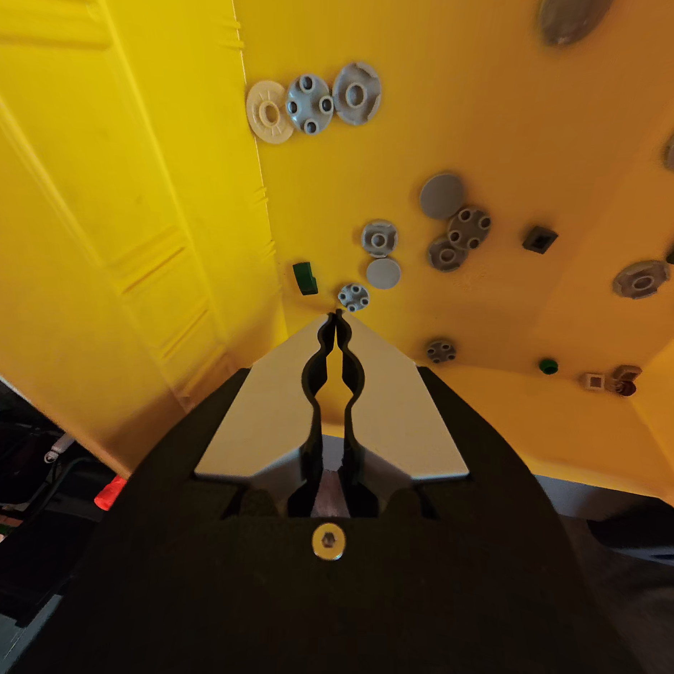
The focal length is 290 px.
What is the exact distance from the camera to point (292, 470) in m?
0.07

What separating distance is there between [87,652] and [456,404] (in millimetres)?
84

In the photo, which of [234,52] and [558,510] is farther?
[558,510]

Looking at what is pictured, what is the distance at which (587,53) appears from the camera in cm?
8.0

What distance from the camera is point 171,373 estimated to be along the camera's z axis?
9.4 cm

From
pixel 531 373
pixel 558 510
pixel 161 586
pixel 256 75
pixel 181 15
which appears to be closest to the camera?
pixel 161 586

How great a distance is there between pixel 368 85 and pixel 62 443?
3.24 meters

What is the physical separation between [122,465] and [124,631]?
54 mm

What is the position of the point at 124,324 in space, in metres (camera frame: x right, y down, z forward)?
(-0.055, -0.003, 0.075)

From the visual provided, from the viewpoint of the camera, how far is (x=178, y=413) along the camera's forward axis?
10.0 centimetres

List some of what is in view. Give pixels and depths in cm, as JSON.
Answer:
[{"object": "small grey round plate", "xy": [353, 297], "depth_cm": 14.5}, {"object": "yellow bin", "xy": [460, 106], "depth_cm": 9.2}]

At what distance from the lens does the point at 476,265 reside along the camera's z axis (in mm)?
125

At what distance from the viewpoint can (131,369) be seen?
0.261 feet

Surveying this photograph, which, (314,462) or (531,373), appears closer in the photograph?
(314,462)

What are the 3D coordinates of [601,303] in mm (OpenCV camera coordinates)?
(113, -14, 124)

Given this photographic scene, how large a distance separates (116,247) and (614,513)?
36.8 cm

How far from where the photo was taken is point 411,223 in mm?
118

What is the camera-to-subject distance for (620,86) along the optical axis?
0.08 meters
